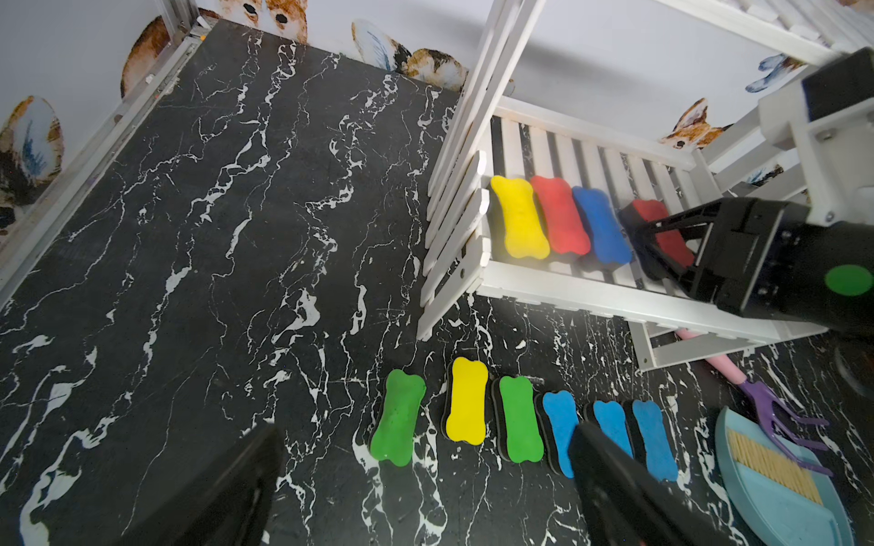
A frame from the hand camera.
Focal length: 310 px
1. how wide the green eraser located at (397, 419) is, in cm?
Approximately 3.1 centimeters
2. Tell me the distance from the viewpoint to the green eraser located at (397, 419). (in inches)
Approximately 10.7 inches
